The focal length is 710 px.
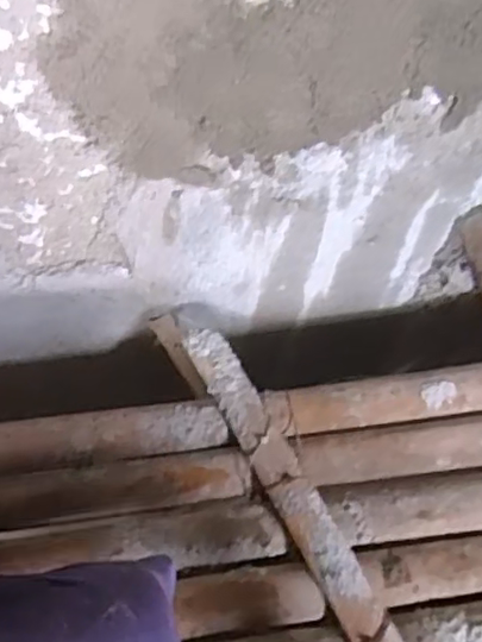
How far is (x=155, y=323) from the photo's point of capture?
0.86 metres

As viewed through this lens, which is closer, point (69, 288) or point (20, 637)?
point (20, 637)

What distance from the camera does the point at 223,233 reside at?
0.73 metres

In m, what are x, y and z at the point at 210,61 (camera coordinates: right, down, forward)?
(-0.023, -0.200, 0.529)

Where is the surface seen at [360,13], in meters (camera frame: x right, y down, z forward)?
(0.089, -0.228, 0.511)

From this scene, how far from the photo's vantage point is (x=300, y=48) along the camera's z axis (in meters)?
0.53

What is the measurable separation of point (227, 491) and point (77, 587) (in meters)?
0.32

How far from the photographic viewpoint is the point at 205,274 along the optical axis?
2.611 ft

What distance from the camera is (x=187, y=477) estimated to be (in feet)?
2.48

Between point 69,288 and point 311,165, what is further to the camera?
point 69,288

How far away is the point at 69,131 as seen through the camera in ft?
1.92

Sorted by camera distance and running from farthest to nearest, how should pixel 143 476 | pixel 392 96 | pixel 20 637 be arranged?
pixel 143 476, pixel 392 96, pixel 20 637

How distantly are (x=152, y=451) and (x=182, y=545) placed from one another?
99mm

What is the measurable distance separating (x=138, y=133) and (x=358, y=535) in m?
0.44

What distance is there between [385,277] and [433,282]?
103 mm

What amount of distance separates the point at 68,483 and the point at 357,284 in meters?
0.40

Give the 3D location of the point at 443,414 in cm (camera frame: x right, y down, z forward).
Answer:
(20.9, 9.4, 78.0)

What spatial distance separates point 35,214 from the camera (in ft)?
2.24

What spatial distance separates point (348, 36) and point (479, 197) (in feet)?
0.96

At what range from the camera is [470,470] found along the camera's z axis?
0.77 metres

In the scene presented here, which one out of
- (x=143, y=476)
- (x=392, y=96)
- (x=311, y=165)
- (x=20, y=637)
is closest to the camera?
(x=20, y=637)

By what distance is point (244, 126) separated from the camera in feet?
1.95
